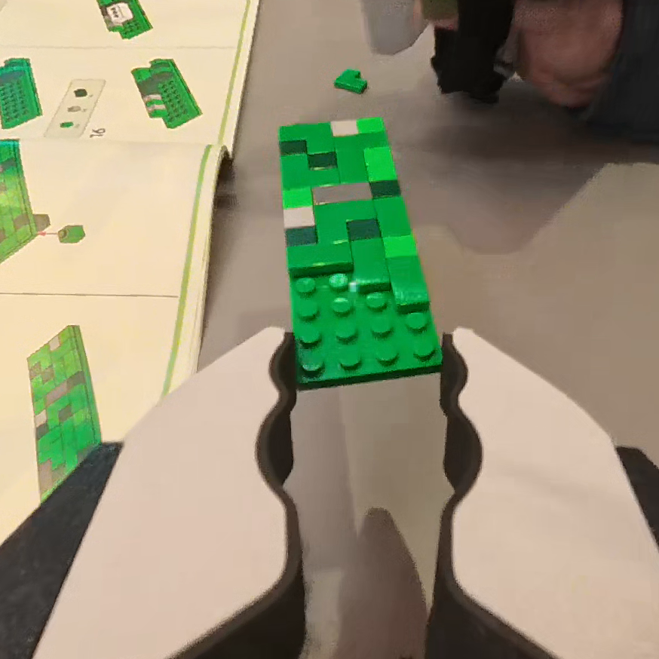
Is the distance from the camera to the spot at pixel (471,460) smaller than the distance from the camera to the grey tabletop located at (619,360)?

Yep

Give the depth of the spot at pixel (32,107) relative to the camera.

Approximately 0.317 m.

Of the two, the spot at pixel (1,84) and the spot at pixel (202,164), which is closest to the camera?

The spot at pixel (202,164) is nearer the lens.

Relative to the spot at pixel (81,231), how far back does the spot at pixel (506,127) sit?

Just about 0.067 m.

